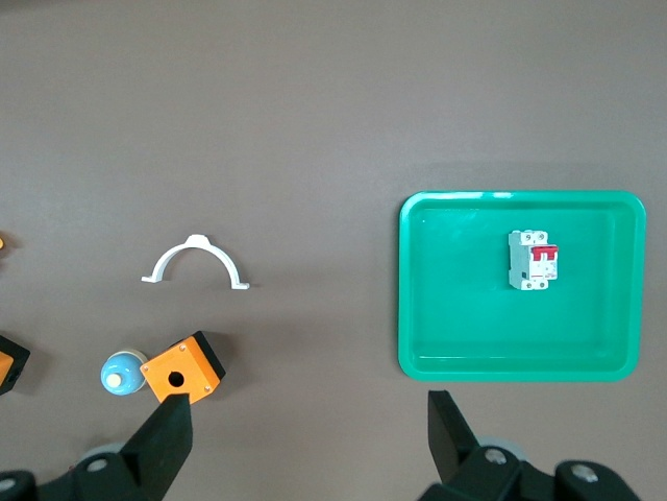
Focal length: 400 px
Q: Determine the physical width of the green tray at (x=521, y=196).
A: Roughly 13.2 in.
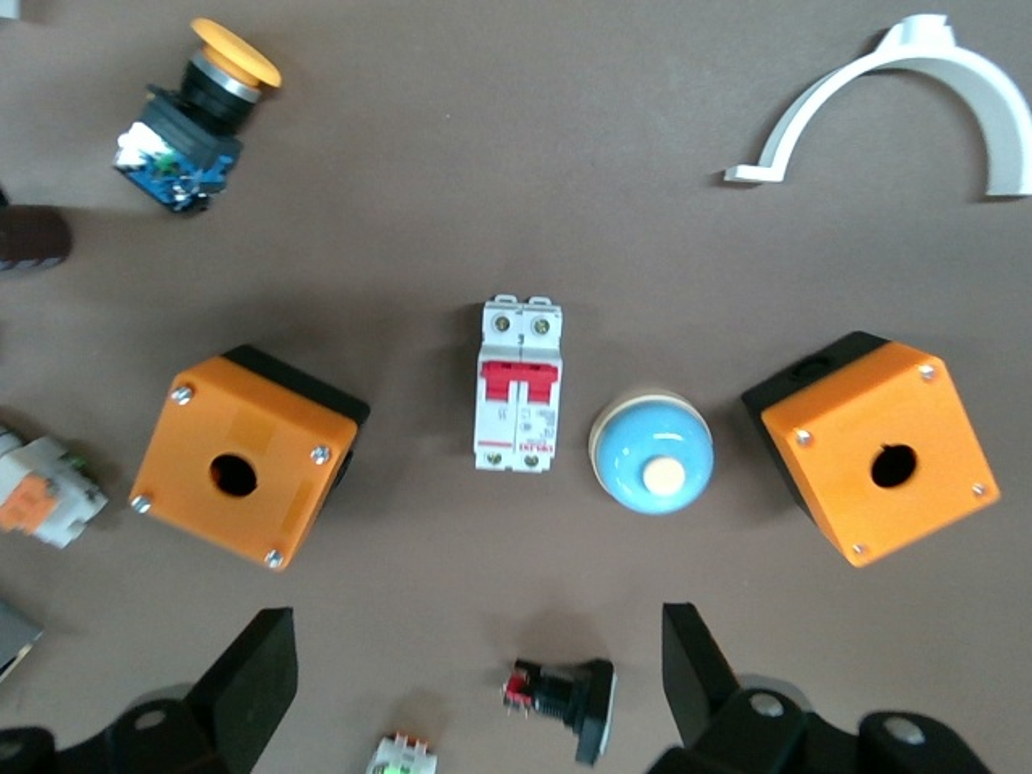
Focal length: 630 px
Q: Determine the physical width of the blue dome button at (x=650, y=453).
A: Roughly 2.4 in.
